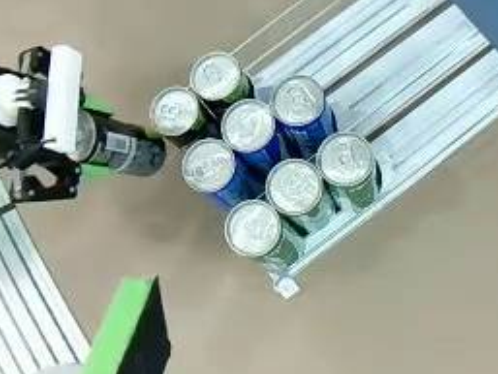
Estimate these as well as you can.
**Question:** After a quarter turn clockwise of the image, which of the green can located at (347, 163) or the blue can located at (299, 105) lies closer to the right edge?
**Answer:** the blue can

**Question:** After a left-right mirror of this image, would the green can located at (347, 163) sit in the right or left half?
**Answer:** left

